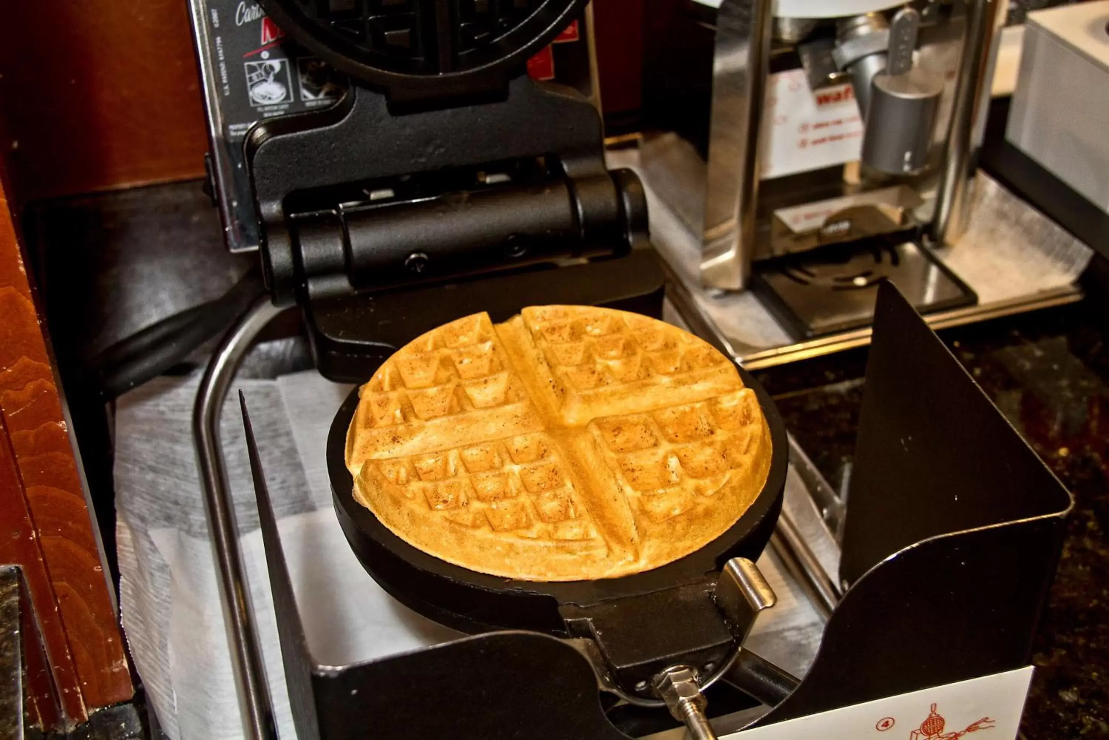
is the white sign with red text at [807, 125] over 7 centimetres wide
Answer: No
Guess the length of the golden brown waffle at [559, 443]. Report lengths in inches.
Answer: It measures roughly 7 inches.
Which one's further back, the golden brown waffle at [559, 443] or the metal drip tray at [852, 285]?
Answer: The metal drip tray is more distant.
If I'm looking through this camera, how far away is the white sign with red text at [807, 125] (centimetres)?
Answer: Maybe 103 centimetres.
